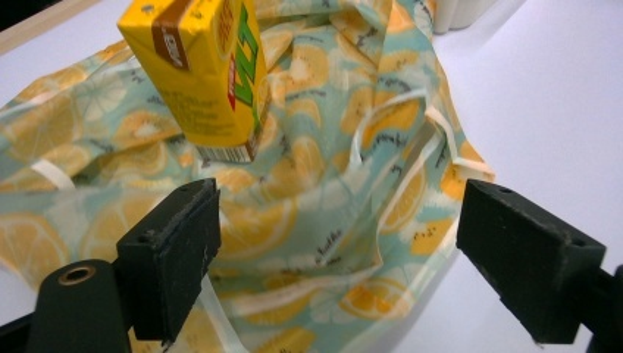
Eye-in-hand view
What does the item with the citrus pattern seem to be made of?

Fabric

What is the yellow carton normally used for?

Holding a drink

How far off is the cloth located at column 323, row 221 from whoever took this picture in inches? Format: JSON

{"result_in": 5.0}

I want to know how far the carton located at column 203, row 69 is from the camera. (in inches) Format: JSON

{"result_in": 5.9}

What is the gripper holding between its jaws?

Nothing

